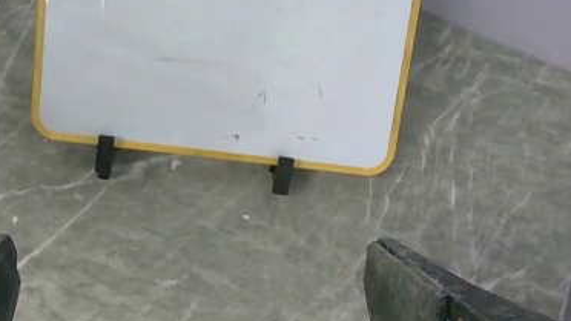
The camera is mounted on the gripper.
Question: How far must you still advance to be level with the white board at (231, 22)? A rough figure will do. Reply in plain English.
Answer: 12 inches in the pointing direction.

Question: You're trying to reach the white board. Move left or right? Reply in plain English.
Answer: Right, as far as I can tell.

